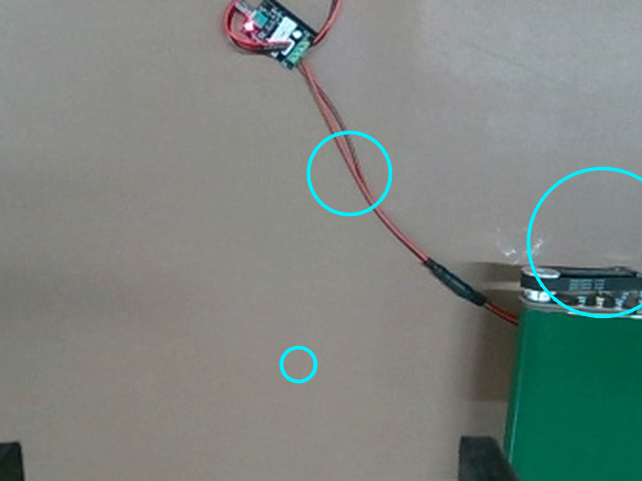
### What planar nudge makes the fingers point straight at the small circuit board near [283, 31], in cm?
0.3 to the right, 13.8 up

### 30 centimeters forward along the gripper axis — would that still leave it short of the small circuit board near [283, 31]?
yes

